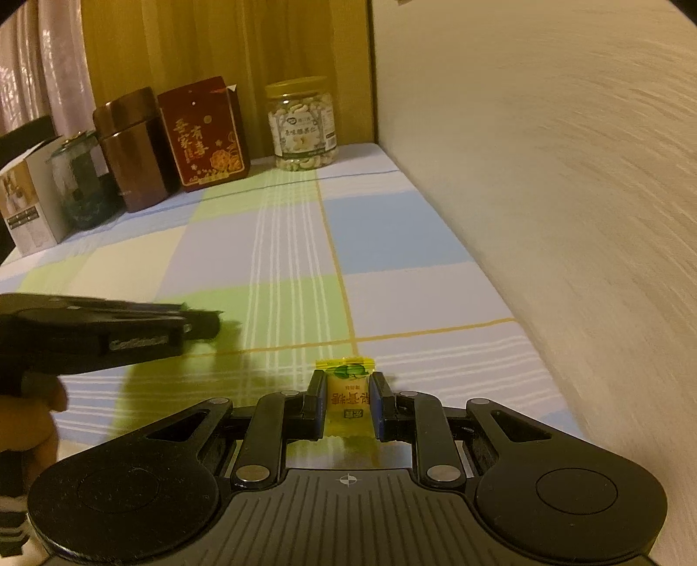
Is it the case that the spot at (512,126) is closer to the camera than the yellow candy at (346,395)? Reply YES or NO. NO
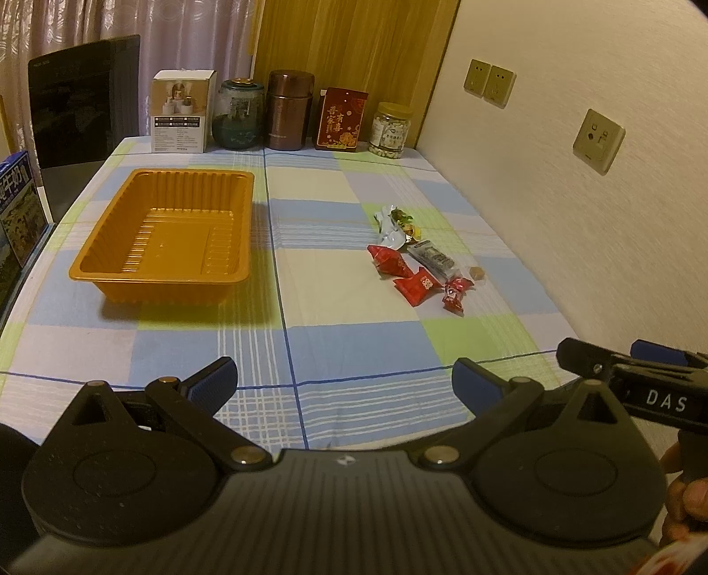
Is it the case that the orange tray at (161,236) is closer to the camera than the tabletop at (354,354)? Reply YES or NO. NO
